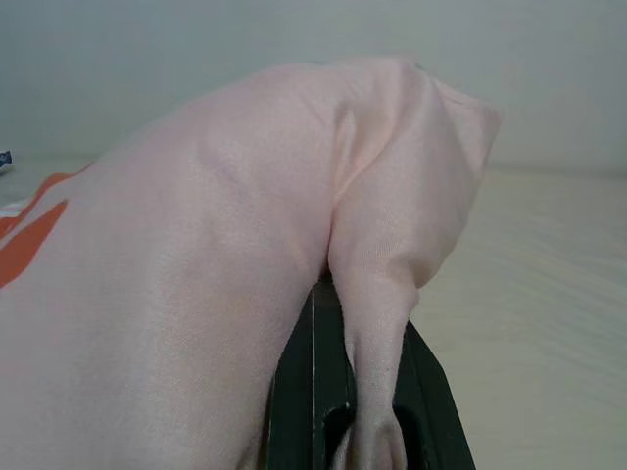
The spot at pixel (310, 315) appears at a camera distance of 3.2 in.
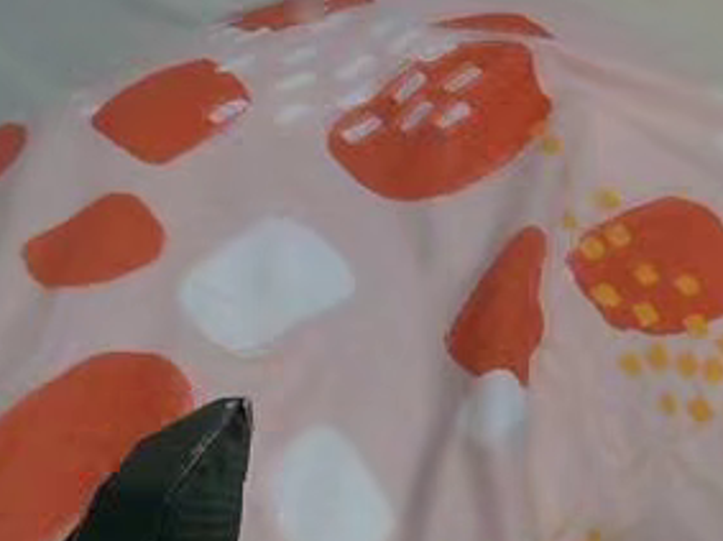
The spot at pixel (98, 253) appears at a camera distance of 14.4 in.
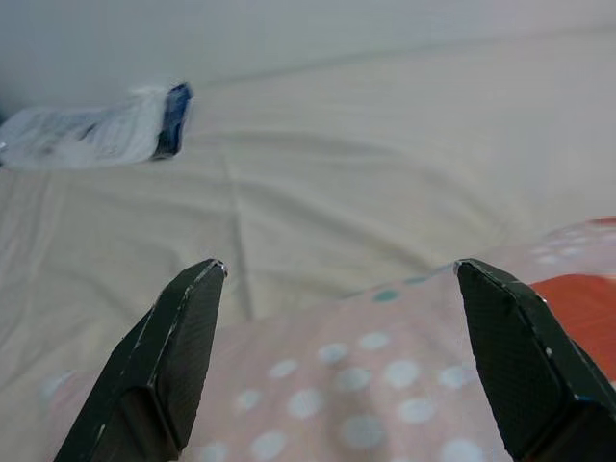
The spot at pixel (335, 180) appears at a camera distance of 19.2 in.
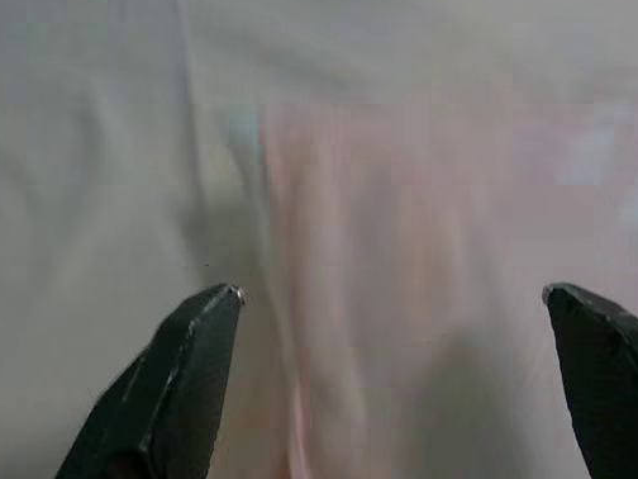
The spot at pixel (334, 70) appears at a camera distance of 15.6 in.
